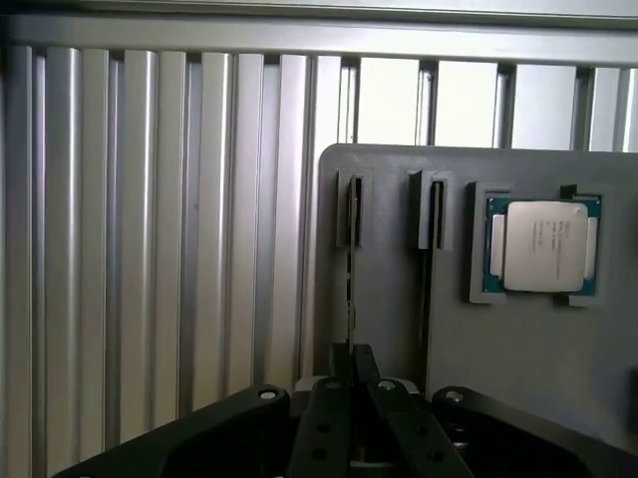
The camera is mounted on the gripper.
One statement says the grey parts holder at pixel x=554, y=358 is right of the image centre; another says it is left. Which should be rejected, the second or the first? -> the second
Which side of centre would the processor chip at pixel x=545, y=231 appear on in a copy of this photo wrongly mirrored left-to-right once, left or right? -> left
